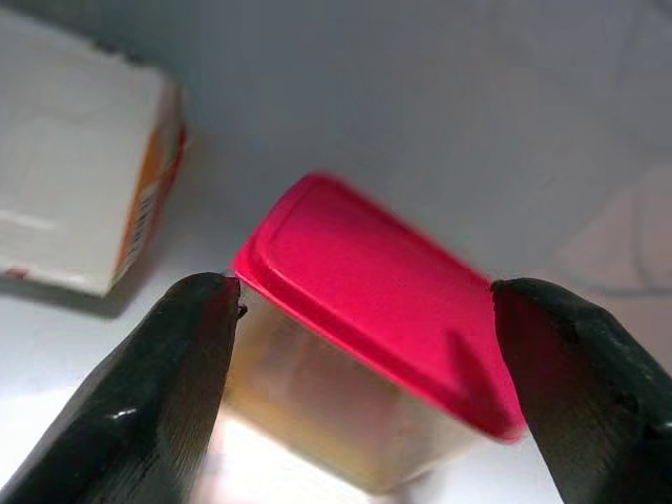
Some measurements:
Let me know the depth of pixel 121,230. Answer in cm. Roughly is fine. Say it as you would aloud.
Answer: Twelve centimetres.
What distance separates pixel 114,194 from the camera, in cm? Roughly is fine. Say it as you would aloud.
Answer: Twelve centimetres.
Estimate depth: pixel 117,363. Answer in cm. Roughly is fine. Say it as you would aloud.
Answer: Six centimetres.
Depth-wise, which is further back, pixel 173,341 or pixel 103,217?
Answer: Pixel 103,217.
